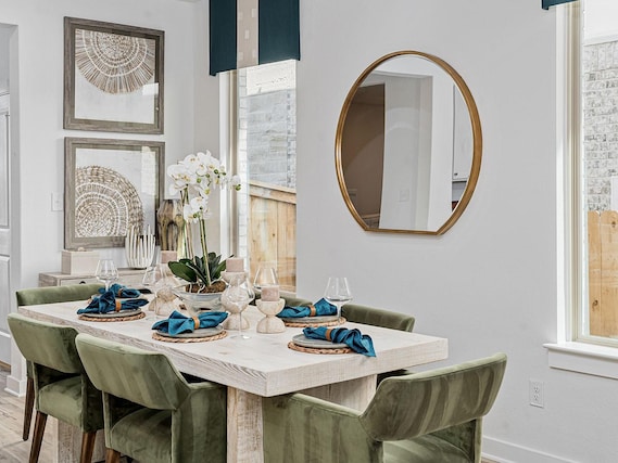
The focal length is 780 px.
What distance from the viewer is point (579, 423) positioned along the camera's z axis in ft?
10.9

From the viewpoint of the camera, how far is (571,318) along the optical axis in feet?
11.2

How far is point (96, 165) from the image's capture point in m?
5.26

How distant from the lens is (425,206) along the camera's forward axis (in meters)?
3.96

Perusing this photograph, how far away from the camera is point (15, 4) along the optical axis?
4.90 meters

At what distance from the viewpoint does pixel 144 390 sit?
2.43 m

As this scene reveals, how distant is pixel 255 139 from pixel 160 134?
774mm

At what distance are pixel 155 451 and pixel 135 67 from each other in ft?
11.4

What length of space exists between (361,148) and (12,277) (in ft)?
8.11

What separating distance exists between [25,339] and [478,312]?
2.03 meters

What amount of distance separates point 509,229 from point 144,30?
313 centimetres

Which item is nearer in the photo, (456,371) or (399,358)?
(456,371)

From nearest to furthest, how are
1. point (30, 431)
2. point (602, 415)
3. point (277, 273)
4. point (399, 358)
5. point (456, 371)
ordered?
1. point (456, 371)
2. point (399, 358)
3. point (602, 415)
4. point (30, 431)
5. point (277, 273)

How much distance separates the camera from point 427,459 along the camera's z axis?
7.80 ft

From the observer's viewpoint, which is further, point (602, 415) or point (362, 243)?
point (362, 243)

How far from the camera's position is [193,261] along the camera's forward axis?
3124 millimetres

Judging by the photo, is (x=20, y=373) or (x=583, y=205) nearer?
(x=583, y=205)

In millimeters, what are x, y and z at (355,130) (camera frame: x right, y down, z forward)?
(260, -562, 4344)

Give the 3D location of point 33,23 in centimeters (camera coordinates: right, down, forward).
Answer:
(-175, -132, 497)

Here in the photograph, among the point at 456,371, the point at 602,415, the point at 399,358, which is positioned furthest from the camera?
the point at 602,415

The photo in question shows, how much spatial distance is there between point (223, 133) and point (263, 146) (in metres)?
0.41

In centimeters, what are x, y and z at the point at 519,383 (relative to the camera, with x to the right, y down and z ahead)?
(96, 70, 356)

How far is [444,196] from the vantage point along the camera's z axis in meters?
3.87
